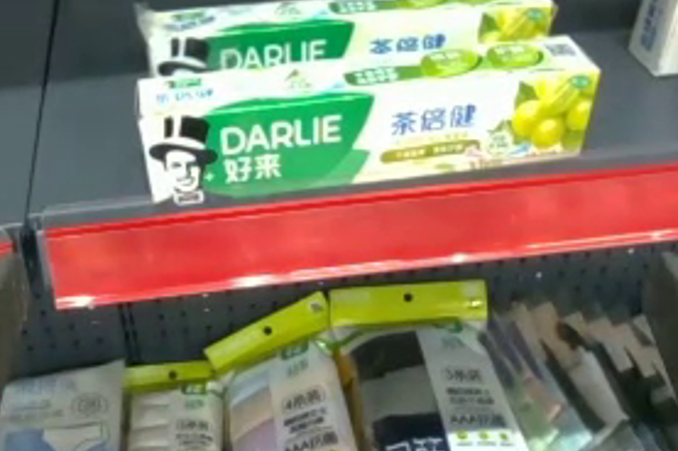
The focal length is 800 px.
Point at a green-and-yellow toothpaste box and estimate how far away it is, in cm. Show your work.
Location: (253, 131)
Endpoints: (144, 143), (594, 97)
Apparent span = sqrt((594 - 144)**2 + (143 - 97)**2) = 452 px
Real span ~ 22.3 cm
Depth = focal length * real span / apparent span = 800 * 22.3 / 452 = 39.5 cm
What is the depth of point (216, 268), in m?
0.41
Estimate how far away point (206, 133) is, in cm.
38.0
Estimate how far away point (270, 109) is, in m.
0.38
